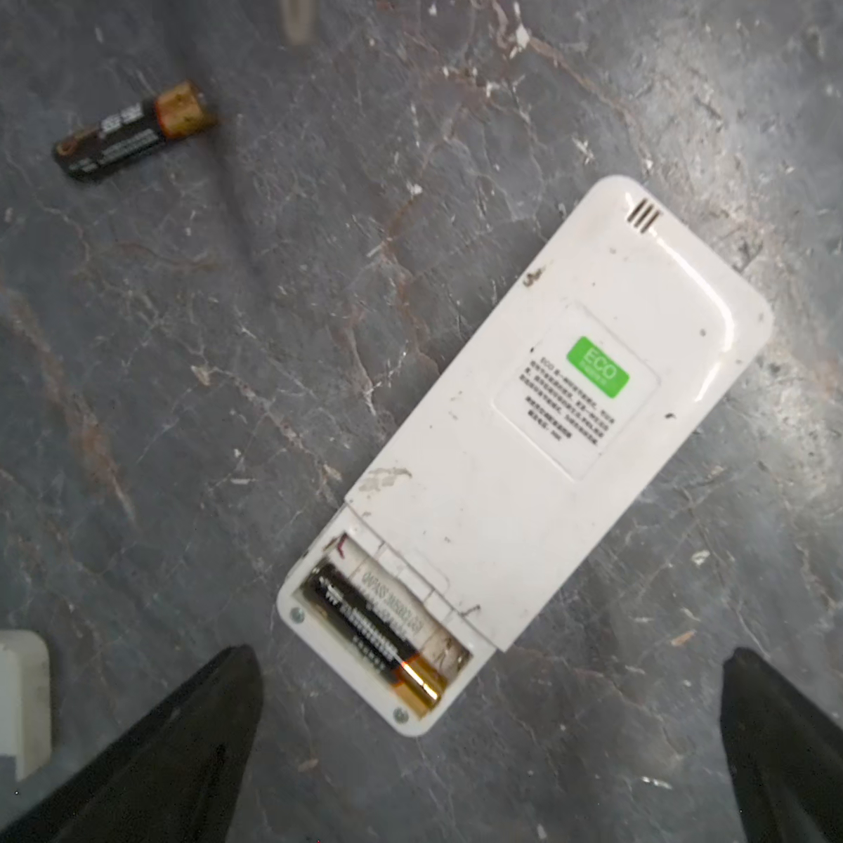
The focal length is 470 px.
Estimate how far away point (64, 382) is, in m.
0.14
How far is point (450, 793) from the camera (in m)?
0.14
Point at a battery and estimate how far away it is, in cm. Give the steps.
Location: (175, 115)
Opposite edges: (61, 167), (204, 100)
Span in the image = sqrt((204 - 61)**2 + (167 - 100)**2) = 158 px
Actual span ~ 4.3 cm
Depth = focal length * actual span / span in the image = 470 * 4.3 / 158 = 12.8 cm
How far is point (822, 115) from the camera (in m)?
0.12
